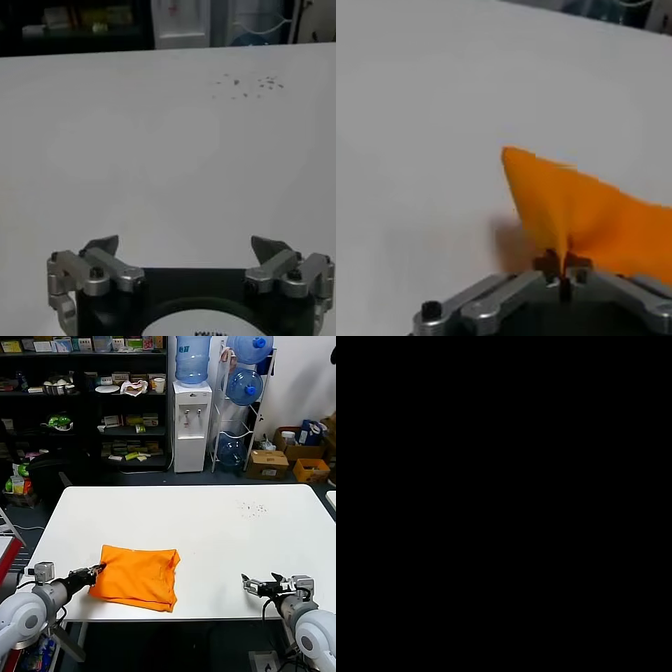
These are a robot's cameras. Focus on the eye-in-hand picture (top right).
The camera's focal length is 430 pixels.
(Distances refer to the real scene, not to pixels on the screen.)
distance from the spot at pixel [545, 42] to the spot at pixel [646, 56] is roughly 15.4 cm
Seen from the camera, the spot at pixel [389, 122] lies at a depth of 35.5 cm.
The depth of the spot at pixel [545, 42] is 52.6 cm.
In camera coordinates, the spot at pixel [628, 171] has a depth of 38.7 cm.
